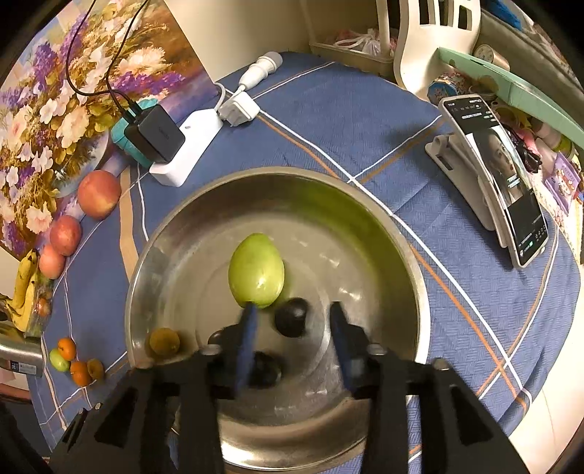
Operator: I want the one farther from the camera, the spot at pixel <438, 305> or the spot at pixel <145, 183>.
Robot: The spot at pixel <145, 183>.
Operator: Can you tell how far the spot at pixel <258, 269> is from the camera?
Robot: 0.142 m.
Operator: Do you think the spot at pixel <238, 418> or the spot at pixel <368, 382> is closer to the camera?
Robot: The spot at pixel <368, 382>.
Operator: How much distance lies between the spot at pixel <314, 325> and the spot at pixel <258, 269>, point to point?
Robot: 0.059 m.
Operator: Please tell me whether the spot at pixel <413, 292> or the spot at pixel <314, 325> is farther from the camera.
Robot: The spot at pixel <314, 325>.
Operator: Say how far the spot at pixel <413, 292> is from the spot at pixel <438, 305>.
Robot: 0.045 m.
Operator: How far apart are the spot at pixel <368, 382> and the spot at pixel <145, 183> in real space, point to point?
Robot: 0.341 m.
